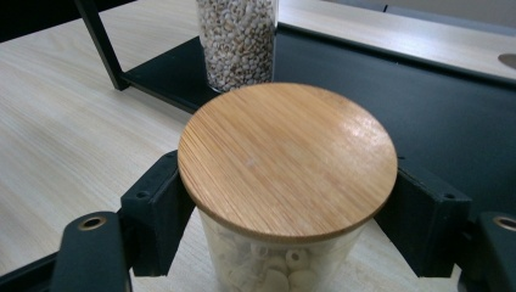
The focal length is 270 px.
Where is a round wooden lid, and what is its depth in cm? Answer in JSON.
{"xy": [287, 153], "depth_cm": 6.9}
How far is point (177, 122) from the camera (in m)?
0.218
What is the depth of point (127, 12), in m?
0.385
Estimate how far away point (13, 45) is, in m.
0.305
